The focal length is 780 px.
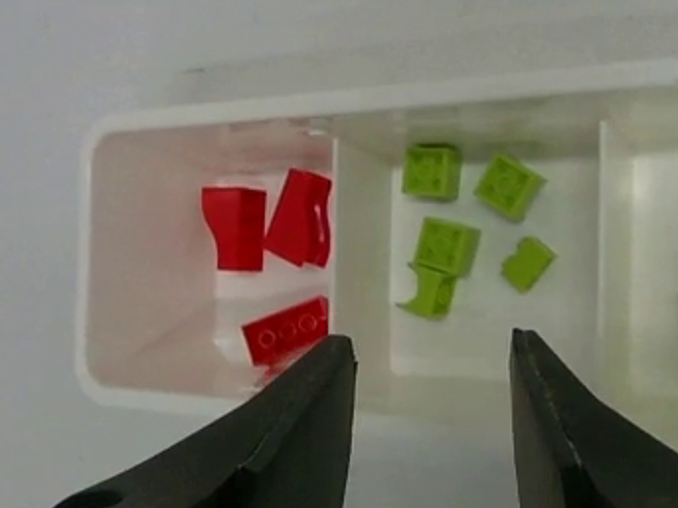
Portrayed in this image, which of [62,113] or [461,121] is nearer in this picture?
[461,121]

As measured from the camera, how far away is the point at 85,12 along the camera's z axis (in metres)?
0.378

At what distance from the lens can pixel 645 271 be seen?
0.234 m

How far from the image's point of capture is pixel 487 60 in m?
0.269

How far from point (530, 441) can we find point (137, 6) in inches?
12.25

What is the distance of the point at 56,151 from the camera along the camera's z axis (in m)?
0.386

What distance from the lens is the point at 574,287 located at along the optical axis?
0.246 meters

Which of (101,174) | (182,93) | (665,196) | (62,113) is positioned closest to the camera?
(665,196)

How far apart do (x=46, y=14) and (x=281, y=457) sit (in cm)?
35.5

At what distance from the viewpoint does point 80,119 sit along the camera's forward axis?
1.238 feet

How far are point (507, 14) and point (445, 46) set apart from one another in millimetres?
25

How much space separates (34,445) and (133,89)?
0.172 meters

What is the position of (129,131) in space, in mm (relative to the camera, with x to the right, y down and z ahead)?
(-69, -41, 273)

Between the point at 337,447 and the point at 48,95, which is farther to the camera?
the point at 48,95

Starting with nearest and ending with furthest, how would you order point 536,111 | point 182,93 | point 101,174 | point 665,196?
point 536,111 < point 665,196 < point 101,174 < point 182,93

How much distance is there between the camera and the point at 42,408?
0.385 metres

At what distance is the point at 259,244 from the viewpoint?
0.309 m

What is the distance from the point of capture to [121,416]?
358mm

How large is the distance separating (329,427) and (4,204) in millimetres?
327

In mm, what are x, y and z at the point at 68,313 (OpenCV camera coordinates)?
(-122, 27, 378)

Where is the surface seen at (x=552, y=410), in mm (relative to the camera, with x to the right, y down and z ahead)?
(28, 20, 99)

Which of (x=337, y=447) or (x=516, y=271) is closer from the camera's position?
(x=337, y=447)

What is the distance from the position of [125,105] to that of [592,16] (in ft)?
0.689
